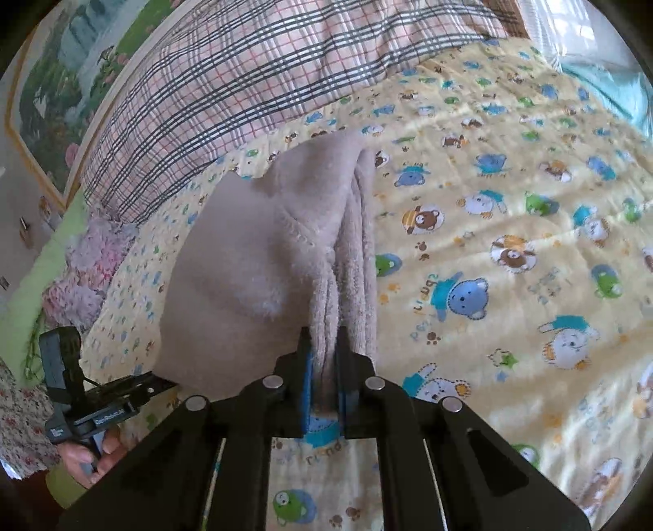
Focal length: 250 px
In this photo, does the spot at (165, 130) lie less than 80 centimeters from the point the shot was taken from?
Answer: yes
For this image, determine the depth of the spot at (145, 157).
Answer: 48.3 centimeters
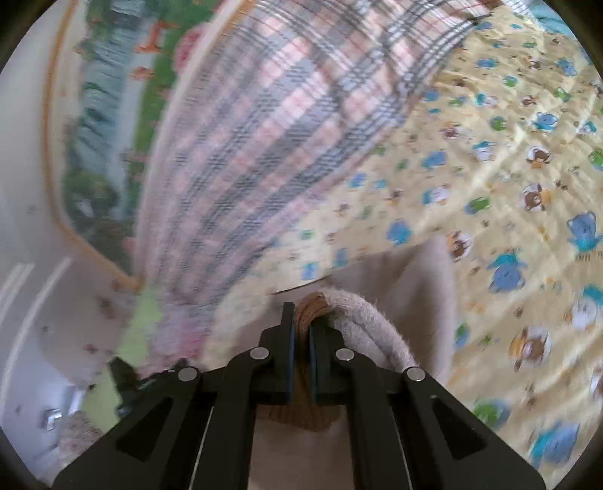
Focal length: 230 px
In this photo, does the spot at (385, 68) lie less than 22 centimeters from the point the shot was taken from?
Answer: no
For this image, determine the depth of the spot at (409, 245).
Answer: 22.8 centimeters
